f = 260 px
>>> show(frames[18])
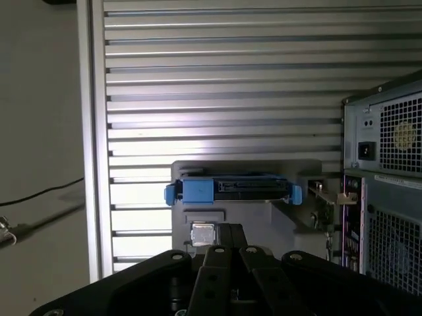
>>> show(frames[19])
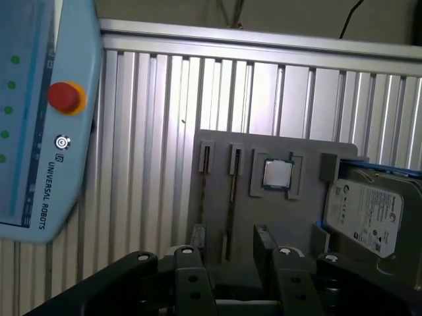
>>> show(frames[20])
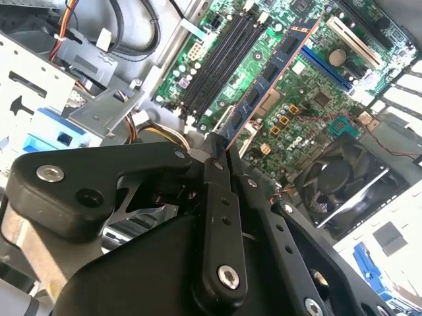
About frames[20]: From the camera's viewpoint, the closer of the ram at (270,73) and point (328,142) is the ram at (270,73).
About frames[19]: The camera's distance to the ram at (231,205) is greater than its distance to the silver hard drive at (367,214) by 7.4 cm.
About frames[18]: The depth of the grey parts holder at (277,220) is 34.1 cm.
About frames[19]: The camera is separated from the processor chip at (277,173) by 31.4 cm.
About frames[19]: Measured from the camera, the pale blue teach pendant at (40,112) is 28.6 cm away.
